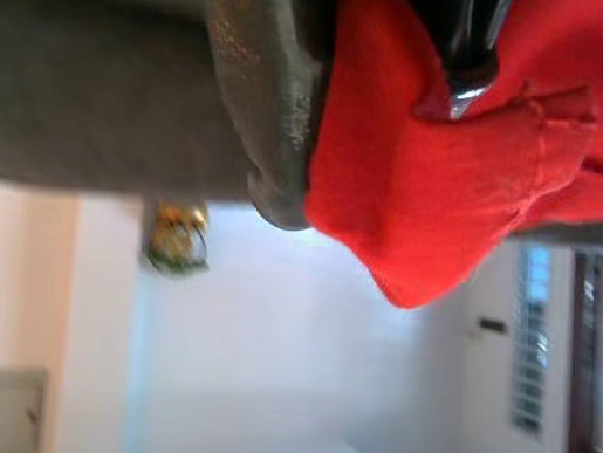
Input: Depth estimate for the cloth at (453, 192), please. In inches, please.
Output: About 2.2 inches
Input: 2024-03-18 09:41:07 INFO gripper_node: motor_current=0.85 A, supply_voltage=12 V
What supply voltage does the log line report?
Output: 12 V
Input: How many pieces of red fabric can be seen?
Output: There is one piece of red fabric.
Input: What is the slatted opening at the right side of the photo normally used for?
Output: It is normally used to let light and air into a room.
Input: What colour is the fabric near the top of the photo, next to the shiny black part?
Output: Bright red
